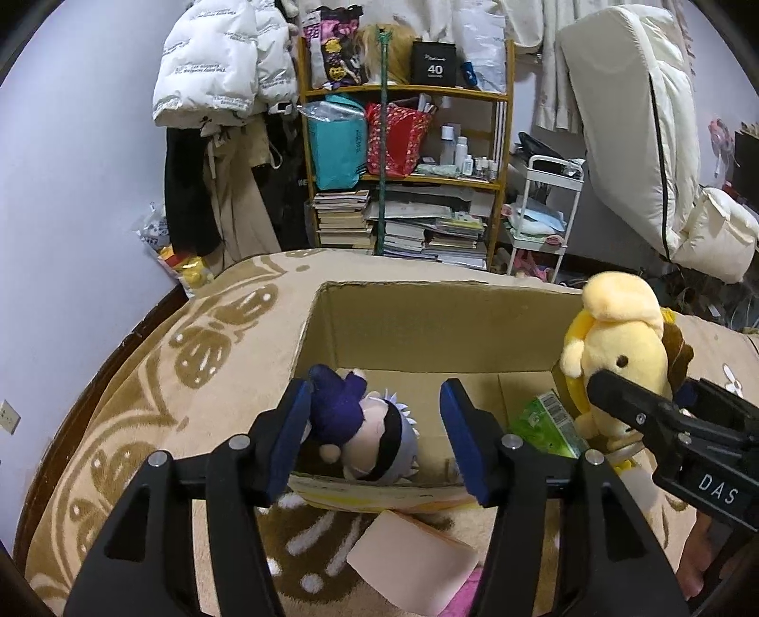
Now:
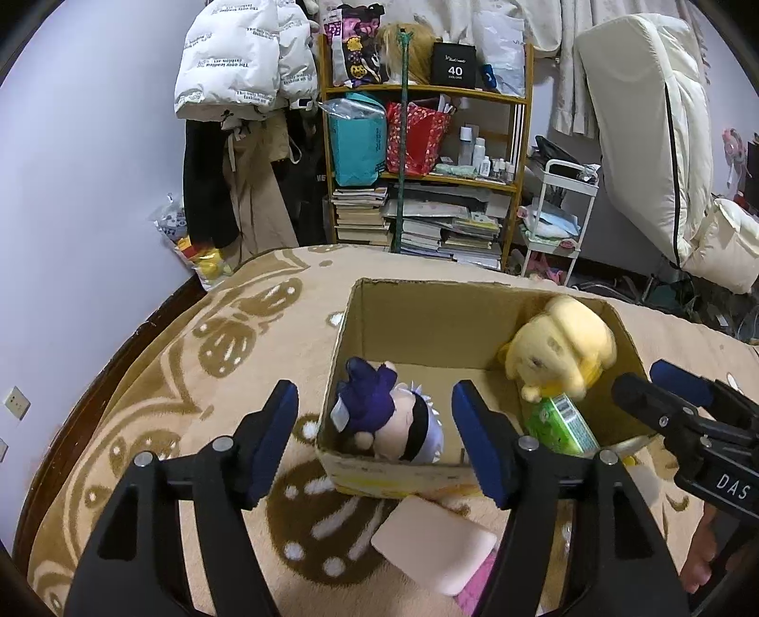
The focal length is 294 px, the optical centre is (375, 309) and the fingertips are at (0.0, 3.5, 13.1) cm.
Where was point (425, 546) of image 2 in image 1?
[401, 566]
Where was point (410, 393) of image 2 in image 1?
[382, 402]
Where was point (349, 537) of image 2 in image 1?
[326, 553]
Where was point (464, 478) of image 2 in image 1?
[437, 496]
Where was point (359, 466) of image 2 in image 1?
[319, 485]
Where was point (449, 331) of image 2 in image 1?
[424, 334]
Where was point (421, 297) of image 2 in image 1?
[391, 299]
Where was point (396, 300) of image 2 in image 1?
[364, 303]
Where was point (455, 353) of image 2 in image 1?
[433, 357]
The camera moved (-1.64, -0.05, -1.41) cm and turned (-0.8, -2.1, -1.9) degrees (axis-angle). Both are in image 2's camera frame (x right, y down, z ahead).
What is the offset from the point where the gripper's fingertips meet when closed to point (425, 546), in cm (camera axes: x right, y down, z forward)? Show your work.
Same point in image 1: (401, 566)
Lens distortion: too large to triangulate
Depth ≈ 13.4 cm
Right of the camera ≈ 3.1 cm
Down from the camera ≈ 14.5 cm
From the fingertips = (right, down, depth) − fingertips = (3.1, 14.5, 13.4) − (0.0, 3.5, 13.1) = (3.1, 11.0, 0.3) cm
Is that point where the fingertips would close? no
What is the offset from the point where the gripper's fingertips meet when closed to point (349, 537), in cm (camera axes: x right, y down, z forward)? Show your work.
Same point in image 1: (326, 553)
Lens distortion: too large to triangulate
Depth ≈ 18.0 cm
Right of the camera ≈ -2.1 cm
Down from the camera ≈ 18.1 cm
From the fingertips = (right, down, depth) − fingertips = (-2.1, 18.1, 18.0) − (0.0, 3.5, 13.1) = (-2.1, 14.6, 4.9) cm
Is that point where the fingertips would close? no
